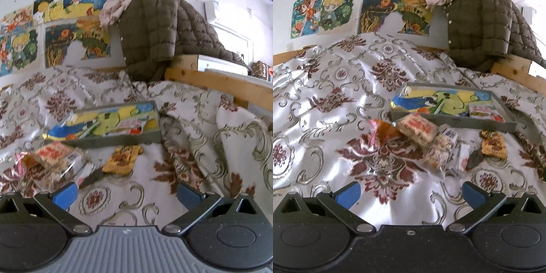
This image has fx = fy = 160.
The camera is separated from the tray seen at (x=112, y=142) by 16.0 inches.
The camera is separated from the spot at (x=93, y=135) by 19.0 inches.
From the camera's viewpoint, the closer of the yellow-brown packet seen at (x=122, y=160) and the wooden bed rail seen at (x=226, y=86) is the yellow-brown packet.
The spot at (x=117, y=70) lies at roughly 41.5 inches from the camera.
Looking at the spot at (x=72, y=156) and the spot at (x=161, y=101), the one further back is the spot at (x=161, y=101).
Of the spot at (x=70, y=52) and the spot at (x=70, y=109), the camera is farther from the spot at (x=70, y=52).
The distance separating the wooden bed rail seen at (x=226, y=86) and the yellow-brown packet seen at (x=122, y=160) is roughly 15.0 inches.
The camera is separated from the spot at (x=108, y=126) by 20.9 inches.
